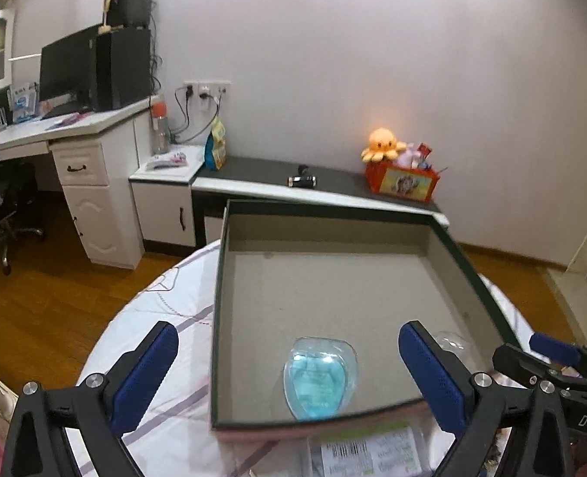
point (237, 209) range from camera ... 29.7 cm.
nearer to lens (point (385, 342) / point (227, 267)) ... Point (385, 342).
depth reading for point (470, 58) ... 92.6 cm.
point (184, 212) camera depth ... 110.6 cm.
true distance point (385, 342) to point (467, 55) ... 149.9 cm.
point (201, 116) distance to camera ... 118.7 cm.
